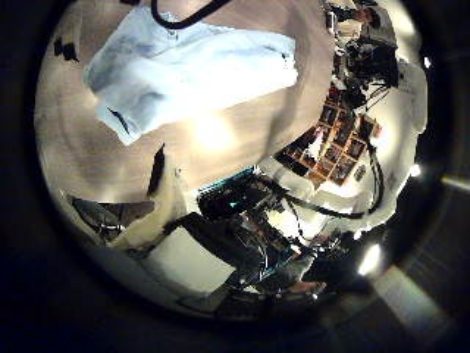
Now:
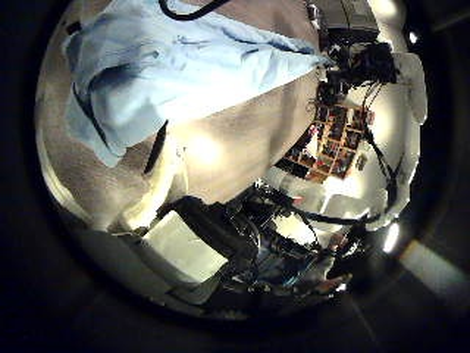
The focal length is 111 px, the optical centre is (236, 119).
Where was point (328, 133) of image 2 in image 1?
[333, 137]
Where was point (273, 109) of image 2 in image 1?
[275, 108]
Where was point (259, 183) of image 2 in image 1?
[257, 170]
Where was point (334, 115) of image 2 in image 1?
[342, 121]
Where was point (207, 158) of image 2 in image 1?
[219, 138]
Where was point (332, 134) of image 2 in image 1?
[337, 140]
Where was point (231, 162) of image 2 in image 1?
[235, 144]
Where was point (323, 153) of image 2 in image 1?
[325, 157]
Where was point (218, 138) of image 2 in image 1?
[228, 125]
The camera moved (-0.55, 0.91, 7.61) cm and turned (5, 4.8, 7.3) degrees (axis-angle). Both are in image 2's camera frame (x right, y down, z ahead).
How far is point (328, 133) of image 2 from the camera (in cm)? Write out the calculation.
In image 1: (333, 137)
Lens distortion: too large to triangulate
Depth ~ 176.8 cm
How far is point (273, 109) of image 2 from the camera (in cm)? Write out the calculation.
In image 1: (275, 108)
Lens distortion: small
With the camera's turn undone = (275, 108) rotated by (-5, -4.8, -7.3) degrees = (264, 114)
Shift in x = 264 - 273 = -9 px, too small to triangulate
Depth ~ 30.3 cm
